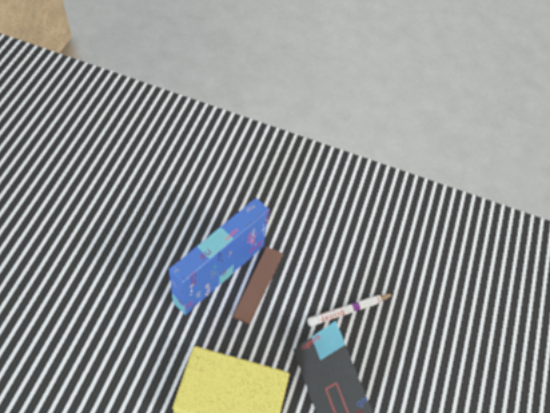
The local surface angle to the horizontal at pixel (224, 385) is 0 deg.
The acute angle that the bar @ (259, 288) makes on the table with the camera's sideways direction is 67 deg.
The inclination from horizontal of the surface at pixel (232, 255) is 90 deg.
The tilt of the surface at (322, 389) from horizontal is 55 deg.
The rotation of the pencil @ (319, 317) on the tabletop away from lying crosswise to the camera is 21 deg.
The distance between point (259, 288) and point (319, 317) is 7.2 cm.
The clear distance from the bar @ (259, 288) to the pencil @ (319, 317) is 5.4 cm.
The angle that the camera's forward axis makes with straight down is 31 deg.
